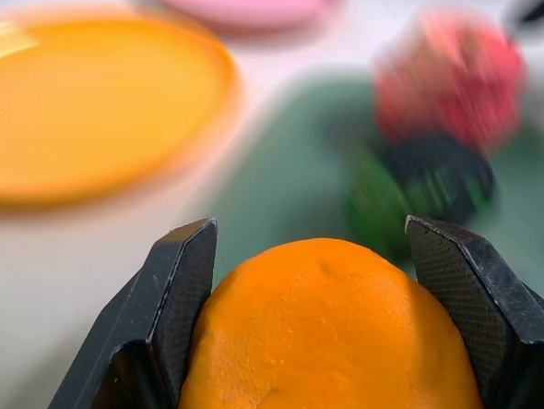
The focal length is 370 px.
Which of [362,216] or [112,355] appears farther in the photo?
[362,216]

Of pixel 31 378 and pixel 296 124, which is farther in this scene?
pixel 296 124

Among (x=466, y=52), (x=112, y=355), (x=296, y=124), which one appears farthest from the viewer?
(x=296, y=124)

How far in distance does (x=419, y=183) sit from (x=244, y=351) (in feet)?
0.316

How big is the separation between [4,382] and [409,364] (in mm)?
140

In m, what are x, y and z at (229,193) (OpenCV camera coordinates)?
(-0.022, -0.006, 0.192)

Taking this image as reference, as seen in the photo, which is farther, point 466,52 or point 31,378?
point 466,52

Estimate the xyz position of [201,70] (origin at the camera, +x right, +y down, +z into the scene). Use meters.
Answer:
(-0.051, -0.098, 0.263)

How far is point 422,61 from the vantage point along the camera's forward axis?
0.579 ft

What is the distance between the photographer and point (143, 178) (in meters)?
0.195

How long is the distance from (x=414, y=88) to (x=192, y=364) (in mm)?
167

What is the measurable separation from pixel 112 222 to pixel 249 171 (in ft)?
0.245

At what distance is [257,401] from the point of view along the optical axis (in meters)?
0.063

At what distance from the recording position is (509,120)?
0.606 feet

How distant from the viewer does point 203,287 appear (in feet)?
0.285

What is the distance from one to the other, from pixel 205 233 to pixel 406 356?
0.051 metres

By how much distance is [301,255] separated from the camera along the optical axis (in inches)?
3.29

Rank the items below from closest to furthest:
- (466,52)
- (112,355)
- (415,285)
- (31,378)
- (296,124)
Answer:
(112,355) < (415,285) < (31,378) < (466,52) < (296,124)

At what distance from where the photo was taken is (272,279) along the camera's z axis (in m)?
0.079

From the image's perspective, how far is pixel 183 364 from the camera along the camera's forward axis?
70 millimetres

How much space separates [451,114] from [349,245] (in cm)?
12.6

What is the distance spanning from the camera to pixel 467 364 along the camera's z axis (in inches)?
2.72

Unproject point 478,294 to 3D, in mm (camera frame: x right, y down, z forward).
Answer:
(38, 17, 66)
